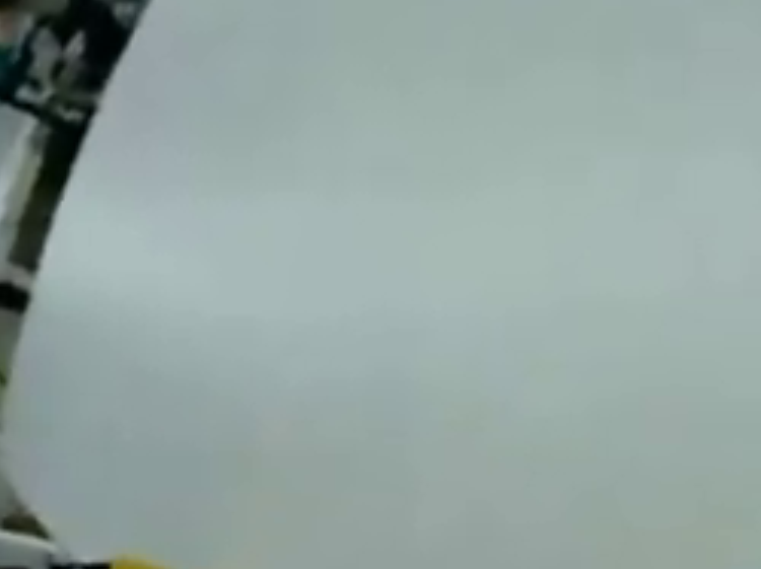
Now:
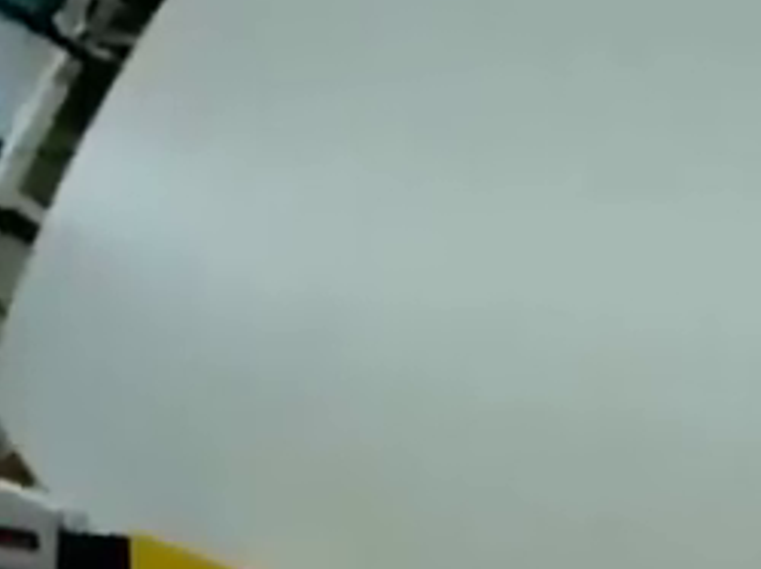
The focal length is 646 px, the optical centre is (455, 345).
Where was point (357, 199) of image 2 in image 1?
[312, 216]
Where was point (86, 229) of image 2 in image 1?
[71, 285]
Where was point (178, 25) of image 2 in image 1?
[138, 72]
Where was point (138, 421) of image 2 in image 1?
[137, 461]
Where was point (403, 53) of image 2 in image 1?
[341, 71]
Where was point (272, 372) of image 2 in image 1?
[252, 394]
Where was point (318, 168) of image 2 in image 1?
[274, 193]
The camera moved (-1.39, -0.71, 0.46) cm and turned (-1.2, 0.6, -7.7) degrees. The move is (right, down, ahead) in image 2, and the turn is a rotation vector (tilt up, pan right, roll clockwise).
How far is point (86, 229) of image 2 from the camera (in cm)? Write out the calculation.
Same point in image 1: (71, 285)
Lens distortion: too large to triangulate
Depth: about 50.8 cm
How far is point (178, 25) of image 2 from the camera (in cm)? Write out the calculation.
Same point in image 1: (138, 72)
Lens distortion: too large to triangulate
Depth: about 59.8 cm
